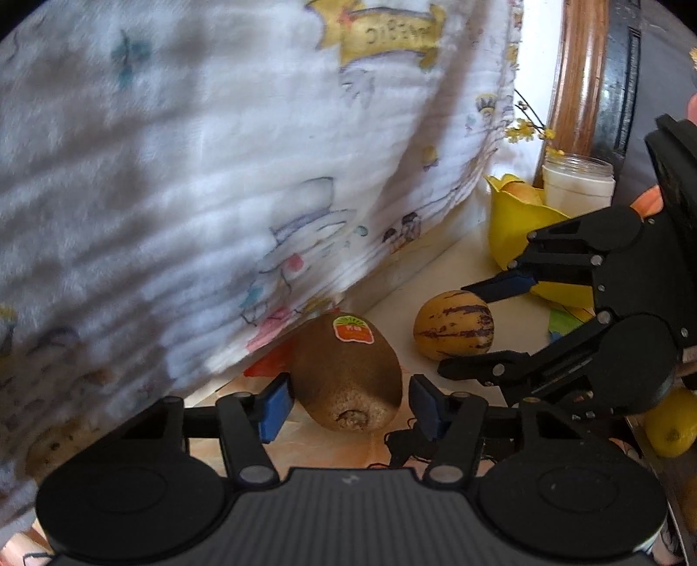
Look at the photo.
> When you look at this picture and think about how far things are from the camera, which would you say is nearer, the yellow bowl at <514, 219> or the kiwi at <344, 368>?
the kiwi
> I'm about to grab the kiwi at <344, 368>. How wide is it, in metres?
around 0.049 m
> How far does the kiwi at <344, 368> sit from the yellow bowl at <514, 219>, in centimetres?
around 24.1 cm
